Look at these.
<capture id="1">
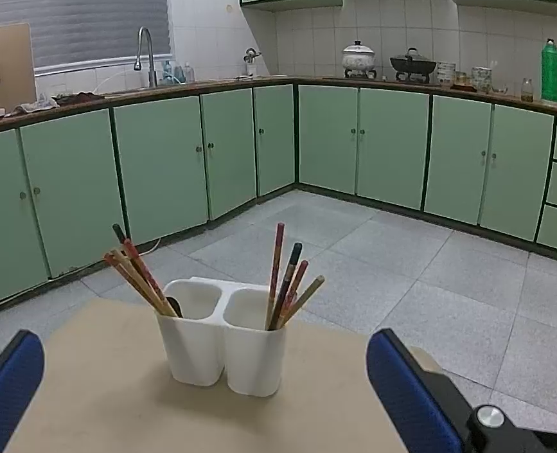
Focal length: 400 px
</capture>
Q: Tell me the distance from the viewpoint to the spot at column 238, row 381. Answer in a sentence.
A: The picture puts the spot at column 238, row 381 at a depth of 1.5 feet.
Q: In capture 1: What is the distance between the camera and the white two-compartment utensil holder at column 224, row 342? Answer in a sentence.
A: From where the picture was taken, the white two-compartment utensil holder at column 224, row 342 is about 1.4 feet away.
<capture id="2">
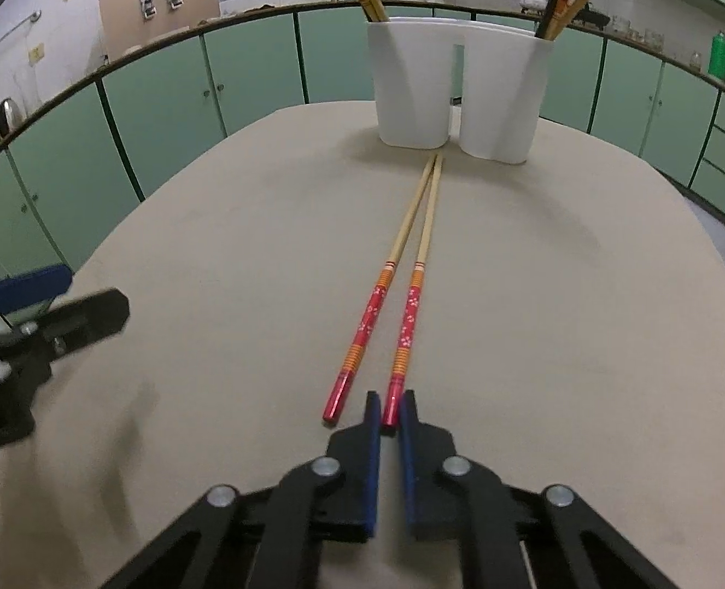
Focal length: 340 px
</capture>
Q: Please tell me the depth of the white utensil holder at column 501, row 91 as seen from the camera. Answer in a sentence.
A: The camera is separated from the white utensil holder at column 501, row 91 by 0.7 feet.
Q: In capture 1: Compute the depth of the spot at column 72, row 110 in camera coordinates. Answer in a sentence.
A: From where the picture was taken, the spot at column 72, row 110 is about 4.6 feet away.
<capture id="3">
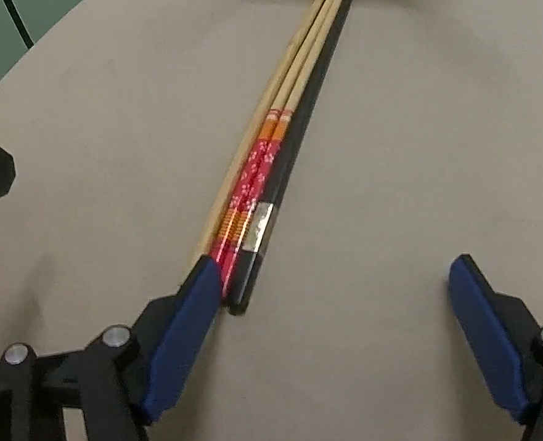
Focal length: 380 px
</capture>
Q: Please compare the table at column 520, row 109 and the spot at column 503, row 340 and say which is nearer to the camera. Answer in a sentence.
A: Checking the table at column 520, row 109 against the spot at column 503, row 340, the one with less depth is the spot at column 503, row 340.
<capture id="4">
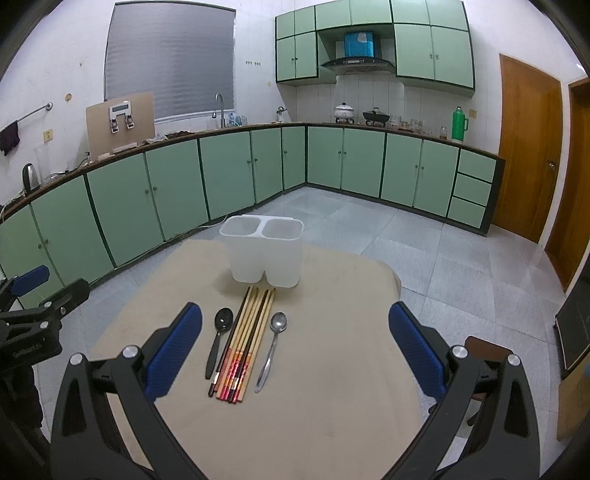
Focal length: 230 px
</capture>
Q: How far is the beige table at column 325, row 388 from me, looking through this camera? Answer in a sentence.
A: The distance from the camera to the beige table at column 325, row 388 is 0.9 feet.
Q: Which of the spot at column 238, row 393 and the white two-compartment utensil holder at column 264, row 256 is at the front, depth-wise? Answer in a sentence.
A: Of the two, the spot at column 238, row 393 and the white two-compartment utensil holder at column 264, row 256, the one nearest the camera is the spot at column 238, row 393.
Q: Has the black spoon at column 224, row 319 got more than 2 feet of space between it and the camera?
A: Nope
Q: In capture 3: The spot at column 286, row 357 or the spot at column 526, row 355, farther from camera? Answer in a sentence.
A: In terms of distance to the camera, between the spot at column 286, row 357 and the spot at column 526, row 355 the larger belongs to the spot at column 286, row 357.
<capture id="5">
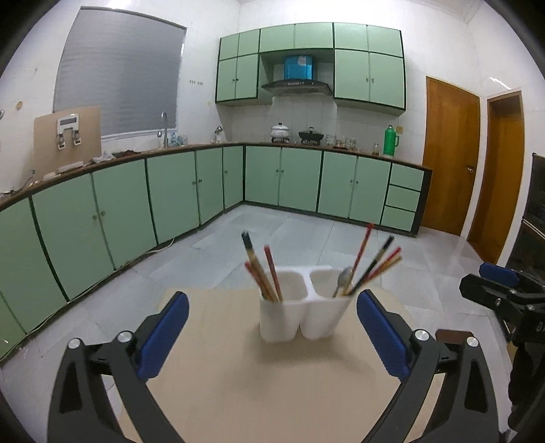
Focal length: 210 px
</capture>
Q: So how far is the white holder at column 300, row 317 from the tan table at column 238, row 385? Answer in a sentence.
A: A string stretched from the white holder at column 300, row 317 to the tan table at column 238, row 385 would measure 0.5 feet.
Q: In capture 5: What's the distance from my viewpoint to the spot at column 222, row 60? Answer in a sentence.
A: The spot at column 222, row 60 lies at roughly 6.7 feet from the camera.
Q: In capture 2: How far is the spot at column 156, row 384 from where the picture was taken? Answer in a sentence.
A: The spot at column 156, row 384 has a depth from the camera of 0.5 feet.
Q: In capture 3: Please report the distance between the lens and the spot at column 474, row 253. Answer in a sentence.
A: The distance between the lens and the spot at column 474, row 253 is 0.4 feet.
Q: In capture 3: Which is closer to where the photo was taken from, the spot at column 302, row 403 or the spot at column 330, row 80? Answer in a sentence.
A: Comparing the spot at column 302, row 403 with the spot at column 330, row 80, the nearer to the camera is the spot at column 302, row 403.
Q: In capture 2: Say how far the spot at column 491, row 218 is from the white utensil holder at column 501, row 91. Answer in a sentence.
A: The actual distance between the spot at column 491, row 218 and the white utensil holder at column 501, row 91 is close to 0.4 feet.
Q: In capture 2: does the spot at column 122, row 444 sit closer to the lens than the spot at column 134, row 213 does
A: Yep
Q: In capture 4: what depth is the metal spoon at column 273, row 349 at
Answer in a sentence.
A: Seen from the camera, the metal spoon at column 273, row 349 lies at a depth of 1.1 feet.
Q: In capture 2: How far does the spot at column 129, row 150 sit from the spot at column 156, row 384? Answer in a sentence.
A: The 3D distance between the spot at column 156, row 384 and the spot at column 129, row 150 comes to 4.5 feet.
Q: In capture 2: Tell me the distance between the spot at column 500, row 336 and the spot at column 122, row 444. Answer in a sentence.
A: The real-world distance between the spot at column 500, row 336 and the spot at column 122, row 444 is approximately 0.6 feet.
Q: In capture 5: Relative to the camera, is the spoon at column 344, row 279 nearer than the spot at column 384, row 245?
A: Nope
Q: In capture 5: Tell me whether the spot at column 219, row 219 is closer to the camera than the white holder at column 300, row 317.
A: Nope
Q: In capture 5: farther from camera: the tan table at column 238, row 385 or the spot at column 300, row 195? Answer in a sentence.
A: Ranking the tan table at column 238, row 385 and the spot at column 300, row 195 by depth, the farther comes out as the spot at column 300, row 195.
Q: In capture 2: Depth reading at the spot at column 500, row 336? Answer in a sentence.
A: Measured from the camera, the spot at column 500, row 336 is 0.5 feet away.
